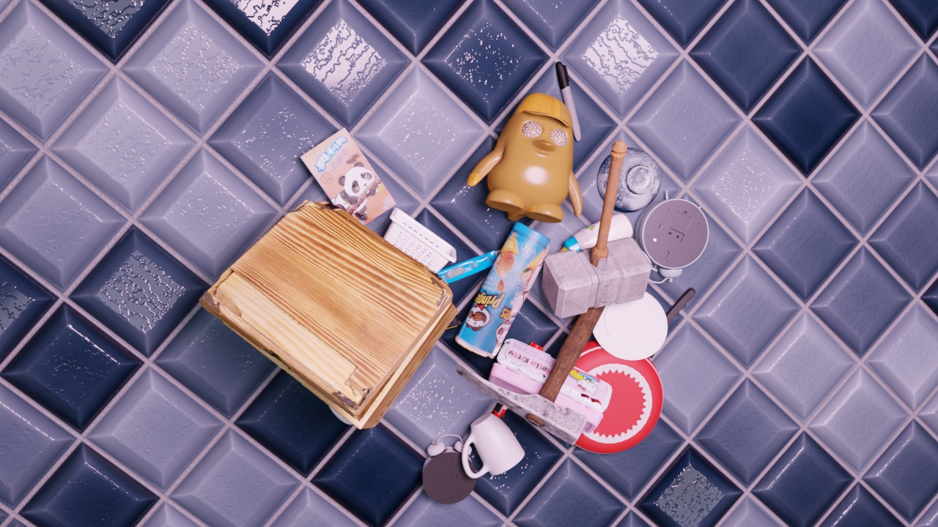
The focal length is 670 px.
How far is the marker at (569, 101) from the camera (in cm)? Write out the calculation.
Edges: (559, 61), (577, 141)
Real span across the line of sight ~ 14.0 cm
Span in pixels = sqrt((577 - 559)**2 + (141 - 61)**2) = 82 px
Depth = focal length * real span / span in pixels = 670 * 14.0 / 82 = 114.4 cm
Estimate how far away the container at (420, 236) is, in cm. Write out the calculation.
Edges: (389, 216), (456, 261)
Real span across the line of sight ~ 13.3 cm
Span in pixels = sqrt((456 - 389)**2 + (261 - 216)**2) = 81 px
Depth = focal length * real span / span in pixels = 670 * 13.3 / 81 = 110.0 cm
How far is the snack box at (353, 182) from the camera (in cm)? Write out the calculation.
Edges: (322, 141), (374, 219)
Real span across the line of sight ~ 15.4 cm
Span in pixels = sqrt((374 - 322)**2 + (219 - 141)**2) = 94 px
Depth = focal length * real span / span in pixels = 670 * 15.4 / 94 = 109.8 cm
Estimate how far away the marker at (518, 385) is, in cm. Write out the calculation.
Edges: (492, 367), (540, 390)
Real span across the line of sight ~ 9.4 cm
Span in pixels = sqrt((540 - 492)**2 + (390 - 367)**2) = 53 px
Depth = focal length * real span / span in pixels = 670 * 9.4 / 53 = 118.8 cm
